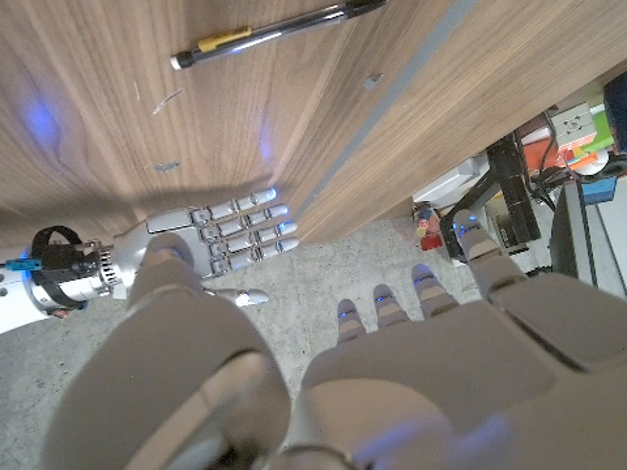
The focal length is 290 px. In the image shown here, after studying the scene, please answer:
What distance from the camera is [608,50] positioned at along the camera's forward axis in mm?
284

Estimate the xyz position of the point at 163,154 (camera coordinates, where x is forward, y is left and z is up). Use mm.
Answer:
(308, 149, 74)

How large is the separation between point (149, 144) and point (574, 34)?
0.400 m

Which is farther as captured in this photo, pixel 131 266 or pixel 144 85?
pixel 131 266

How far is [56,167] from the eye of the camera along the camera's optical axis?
29.4cm

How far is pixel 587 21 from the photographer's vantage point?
241 millimetres

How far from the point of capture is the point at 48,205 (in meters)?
0.361

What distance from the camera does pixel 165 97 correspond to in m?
0.236

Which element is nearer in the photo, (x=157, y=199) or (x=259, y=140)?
(x=259, y=140)

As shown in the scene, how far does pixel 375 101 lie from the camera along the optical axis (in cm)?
29.0

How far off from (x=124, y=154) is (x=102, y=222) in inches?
7.36

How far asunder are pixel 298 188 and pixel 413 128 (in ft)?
0.620

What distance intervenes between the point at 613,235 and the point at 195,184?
2.336 metres

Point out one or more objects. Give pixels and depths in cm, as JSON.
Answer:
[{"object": "pen", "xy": [277, 31], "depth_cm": 19.5}]

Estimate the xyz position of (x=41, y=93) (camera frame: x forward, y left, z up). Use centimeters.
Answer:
(21.4, 18.2, 8.7)

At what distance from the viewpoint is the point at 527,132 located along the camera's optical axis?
20.84 inches

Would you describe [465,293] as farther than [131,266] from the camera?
Yes

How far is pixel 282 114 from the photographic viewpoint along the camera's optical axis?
28.2cm
